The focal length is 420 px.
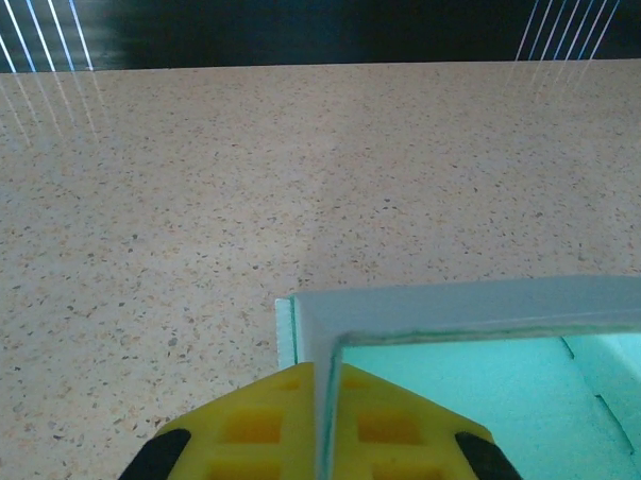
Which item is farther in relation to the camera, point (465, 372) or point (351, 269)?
point (351, 269)

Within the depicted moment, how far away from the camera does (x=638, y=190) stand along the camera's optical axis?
12.84 inches

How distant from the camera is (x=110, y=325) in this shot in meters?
0.208

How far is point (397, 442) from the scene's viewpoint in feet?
0.232

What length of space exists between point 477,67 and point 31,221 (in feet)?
1.591

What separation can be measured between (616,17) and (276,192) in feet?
1.694

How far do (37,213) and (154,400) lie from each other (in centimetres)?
16.4

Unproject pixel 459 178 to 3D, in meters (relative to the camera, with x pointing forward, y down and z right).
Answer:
(0.322, -0.048, 0.108)

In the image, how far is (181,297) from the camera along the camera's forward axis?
224 mm

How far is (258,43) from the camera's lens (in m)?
0.447

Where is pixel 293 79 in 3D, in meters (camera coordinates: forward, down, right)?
(0.439, -0.172, -0.028)

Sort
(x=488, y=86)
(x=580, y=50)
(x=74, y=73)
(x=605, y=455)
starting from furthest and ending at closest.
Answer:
(x=580, y=50), (x=488, y=86), (x=74, y=73), (x=605, y=455)

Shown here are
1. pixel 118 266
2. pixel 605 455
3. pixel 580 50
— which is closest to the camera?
pixel 605 455

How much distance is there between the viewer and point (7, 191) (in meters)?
0.278

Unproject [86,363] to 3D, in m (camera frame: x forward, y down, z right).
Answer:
(0.193, 0.058, -0.110)

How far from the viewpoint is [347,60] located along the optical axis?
1.570 feet

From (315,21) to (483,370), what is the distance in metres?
0.394

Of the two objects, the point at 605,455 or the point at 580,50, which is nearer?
the point at 605,455

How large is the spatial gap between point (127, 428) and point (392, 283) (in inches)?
5.95

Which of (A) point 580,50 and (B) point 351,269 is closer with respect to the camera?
(B) point 351,269

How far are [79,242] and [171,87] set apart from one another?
221 mm

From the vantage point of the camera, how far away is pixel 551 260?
0.863 feet

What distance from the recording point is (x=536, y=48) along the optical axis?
51.9 cm
